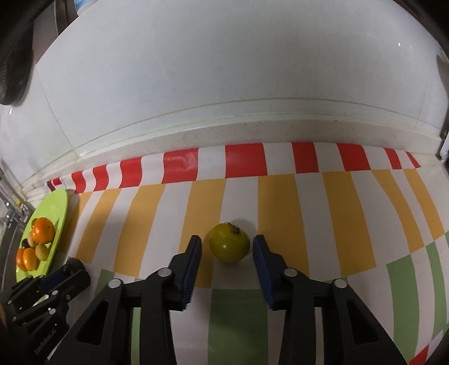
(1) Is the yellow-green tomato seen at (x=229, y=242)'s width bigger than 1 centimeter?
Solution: Yes.
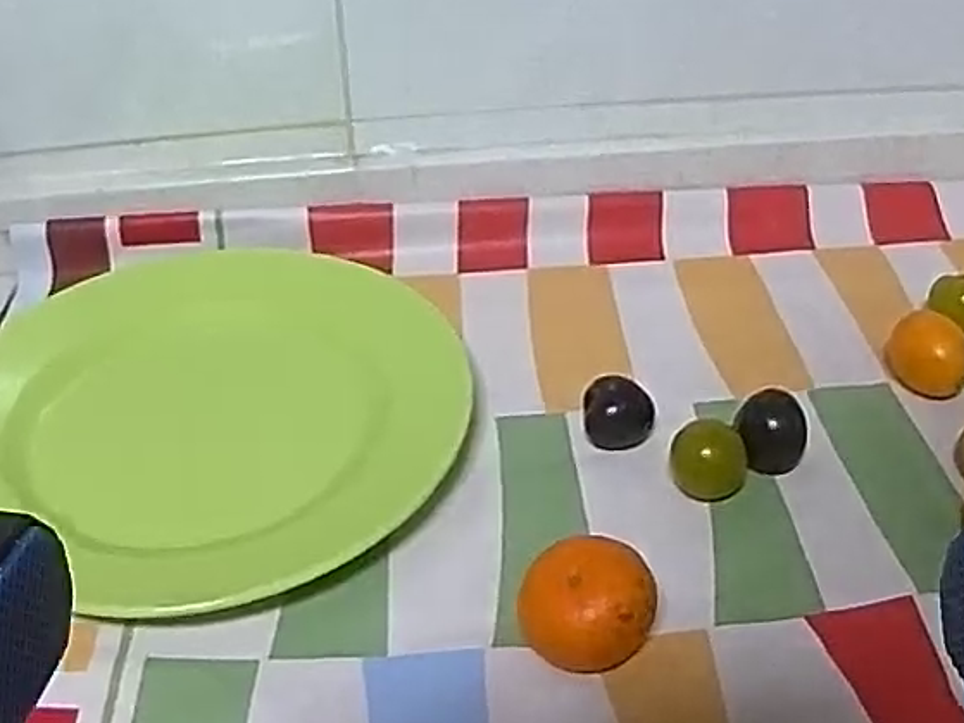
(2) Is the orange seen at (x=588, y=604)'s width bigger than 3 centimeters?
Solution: Yes.
